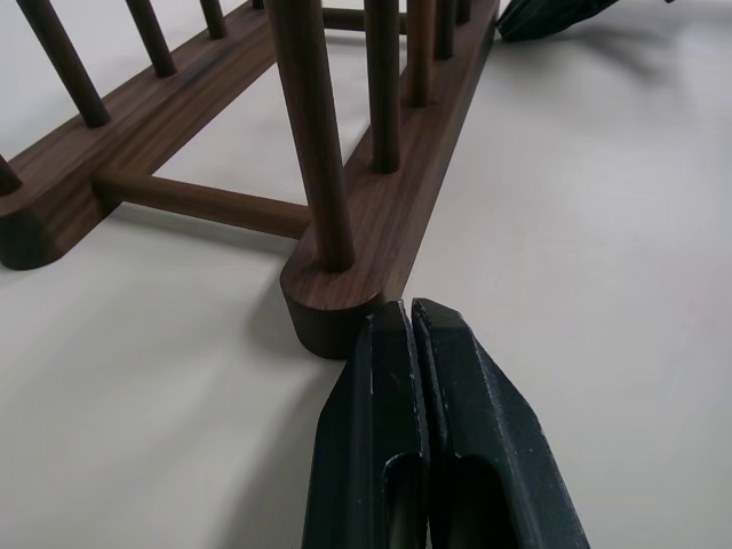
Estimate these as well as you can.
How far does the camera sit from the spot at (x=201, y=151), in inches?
6.7
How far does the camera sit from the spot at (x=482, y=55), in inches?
7.1
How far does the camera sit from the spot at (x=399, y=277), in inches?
4.3
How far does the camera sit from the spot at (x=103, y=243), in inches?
5.3
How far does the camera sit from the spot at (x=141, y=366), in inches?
4.2
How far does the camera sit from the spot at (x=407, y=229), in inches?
4.3
